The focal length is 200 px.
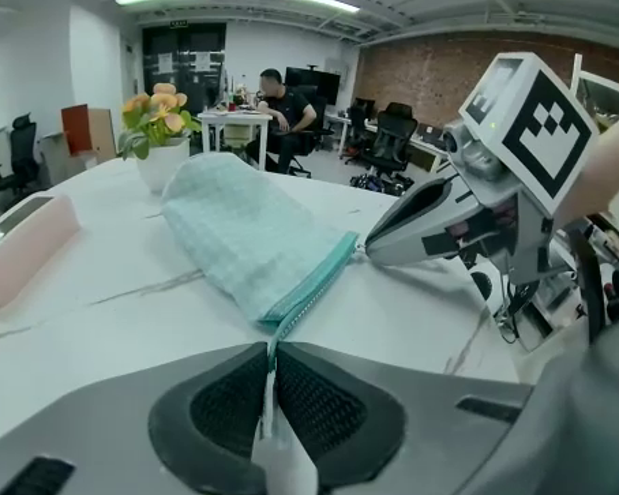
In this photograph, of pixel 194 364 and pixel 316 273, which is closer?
pixel 194 364

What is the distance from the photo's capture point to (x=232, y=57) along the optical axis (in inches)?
115.68

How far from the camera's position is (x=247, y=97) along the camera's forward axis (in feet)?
7.361

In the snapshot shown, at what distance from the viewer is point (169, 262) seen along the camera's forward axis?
6.06 inches

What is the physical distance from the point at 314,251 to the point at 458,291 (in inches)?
6.22

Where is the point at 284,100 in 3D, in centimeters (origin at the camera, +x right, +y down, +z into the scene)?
(-19.7, -144.1, 173.6)

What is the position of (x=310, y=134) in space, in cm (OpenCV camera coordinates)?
(3.7, -115.6, 195.4)

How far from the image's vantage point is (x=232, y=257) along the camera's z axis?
141mm

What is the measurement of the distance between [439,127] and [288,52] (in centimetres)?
315.2

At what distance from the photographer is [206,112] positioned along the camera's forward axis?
136.4 centimetres

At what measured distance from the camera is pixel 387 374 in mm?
71

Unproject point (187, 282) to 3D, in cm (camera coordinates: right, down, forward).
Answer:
(-9.5, 2.9, 14.3)

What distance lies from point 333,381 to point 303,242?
128 mm

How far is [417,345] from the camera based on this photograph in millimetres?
141

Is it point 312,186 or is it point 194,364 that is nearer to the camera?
point 194,364

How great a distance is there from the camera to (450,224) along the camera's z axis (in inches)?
5.21

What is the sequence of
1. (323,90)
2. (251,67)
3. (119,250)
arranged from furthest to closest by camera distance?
(323,90) > (251,67) > (119,250)

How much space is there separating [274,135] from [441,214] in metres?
1.984

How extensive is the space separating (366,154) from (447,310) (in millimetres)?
2706

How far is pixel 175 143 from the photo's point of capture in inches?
9.00

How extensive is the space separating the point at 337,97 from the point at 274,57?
152.9 centimetres

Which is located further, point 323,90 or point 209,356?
point 323,90

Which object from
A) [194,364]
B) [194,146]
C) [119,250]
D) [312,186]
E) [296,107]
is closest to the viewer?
[194,364]
